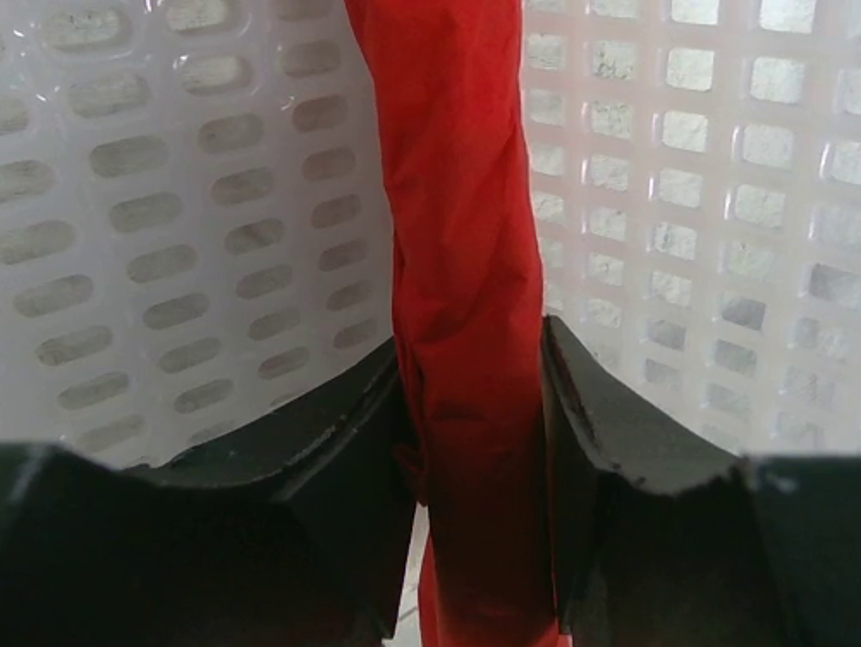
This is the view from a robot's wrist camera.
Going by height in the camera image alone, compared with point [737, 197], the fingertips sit lower.
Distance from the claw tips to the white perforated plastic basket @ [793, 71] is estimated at 3.2 in.
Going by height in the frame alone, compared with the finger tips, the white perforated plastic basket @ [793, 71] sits higher.
